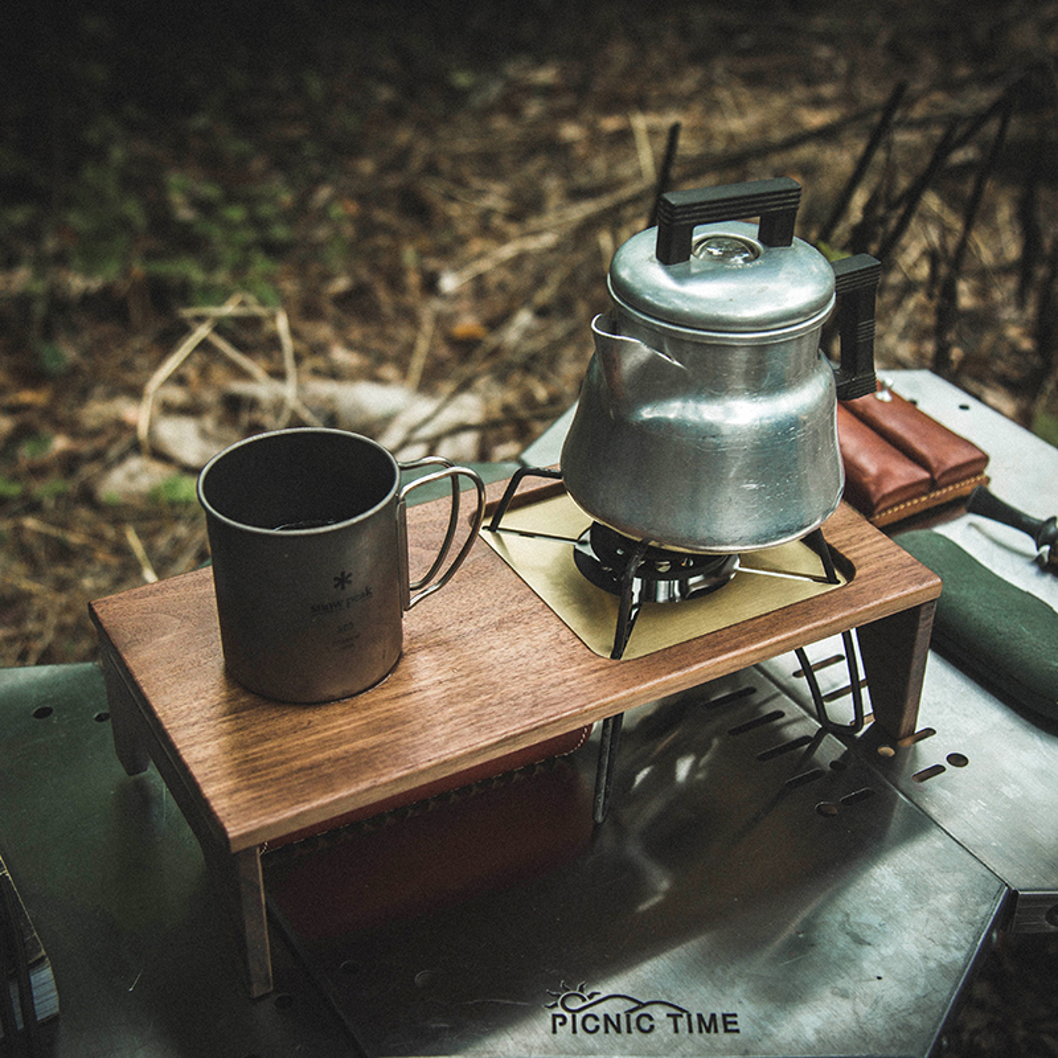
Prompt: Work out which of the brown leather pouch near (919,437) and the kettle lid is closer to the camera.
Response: the kettle lid

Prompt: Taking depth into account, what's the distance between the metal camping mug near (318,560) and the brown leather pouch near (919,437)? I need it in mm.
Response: 466 millimetres

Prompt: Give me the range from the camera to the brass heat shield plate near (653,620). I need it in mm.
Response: 812 millimetres

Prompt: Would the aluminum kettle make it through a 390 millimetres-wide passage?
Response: yep

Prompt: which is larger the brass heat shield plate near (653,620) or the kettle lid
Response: the brass heat shield plate

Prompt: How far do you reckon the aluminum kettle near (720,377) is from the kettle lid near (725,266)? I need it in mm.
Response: 47 millimetres

